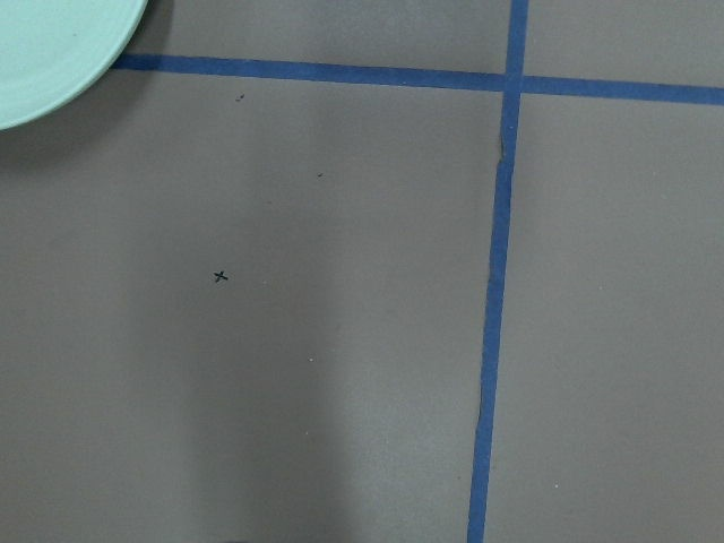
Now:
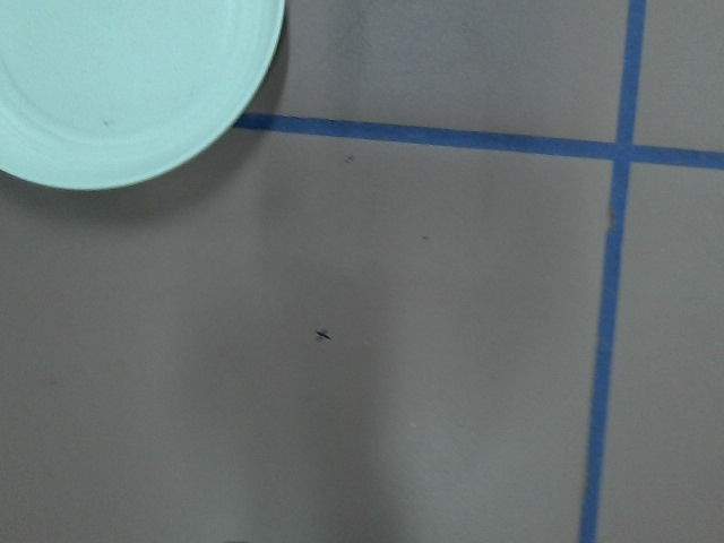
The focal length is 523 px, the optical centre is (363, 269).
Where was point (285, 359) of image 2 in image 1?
[188, 302]
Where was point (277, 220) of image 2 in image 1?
[172, 162]
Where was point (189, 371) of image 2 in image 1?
[92, 318]
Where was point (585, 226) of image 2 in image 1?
[477, 159]
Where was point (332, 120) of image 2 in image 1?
[221, 58]
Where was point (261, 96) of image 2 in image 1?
[147, 36]
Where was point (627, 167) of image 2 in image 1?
[517, 98]
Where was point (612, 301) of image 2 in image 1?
[505, 232]
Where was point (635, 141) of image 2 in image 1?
[524, 72]
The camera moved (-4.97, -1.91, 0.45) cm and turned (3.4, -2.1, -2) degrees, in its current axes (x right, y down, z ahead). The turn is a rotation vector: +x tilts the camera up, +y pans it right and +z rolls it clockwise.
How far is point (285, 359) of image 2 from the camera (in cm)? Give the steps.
Match in image 1: (188, 302)
Lens distortion: small
Corrected for the turn = (188, 302) rotated by (-3.4, 2.1, 2) degrees = (207, 327)
Shift in x = 207 - 285 = -78 px
Pixels from centre = 207 - 363 = -156 px
Depth = (focal length * move right - pixels from centre * move ahead) / shift = (523 * (-4.97) - (-156) * 0.45) / (-78) = (-2599.31 - (-70.2)) / (-78) = -2529.11 / (-78) = 32.4 cm
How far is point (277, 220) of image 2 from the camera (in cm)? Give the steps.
Match in image 1: (172, 162)
Lens distortion: small
Corrected for the turn = (172, 162) rotated by (-3.4, 2.1, 2) degrees = (199, 189)
Shift in x = 199 - 277 = -78 px
Pixels from centre = 199 - 363 = -164 px
Depth = (focal length * move right - pixels from centre * move ahead) / shift = (523 * (-4.97) - (-164) * 0.45) / (-78) = (-2599.31 - (-73.8)) / (-78) = -2525.51 / (-78) = 32.4 cm
